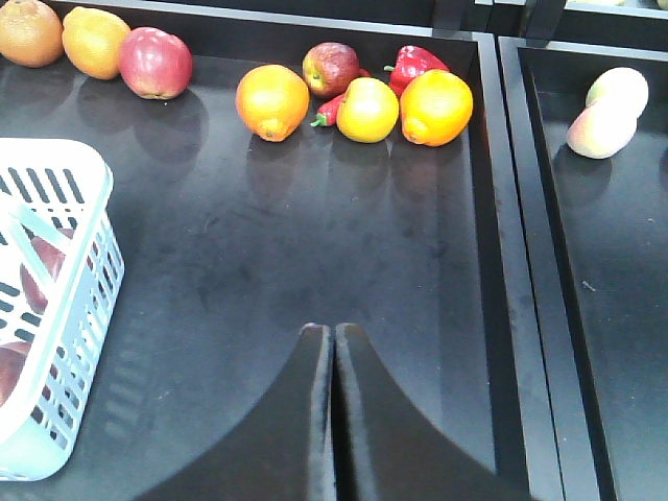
Determine whether the orange at (272, 94) is wider than 2 inches. True or false?
True.
Looking at the pinker apple at (153, 60), how wide is it, in inches? Leave out the unit.
3.6
I want to know how far the pinker apple at (153, 60) is from the camera. Give it in inches. Leave out the unit.
26.3
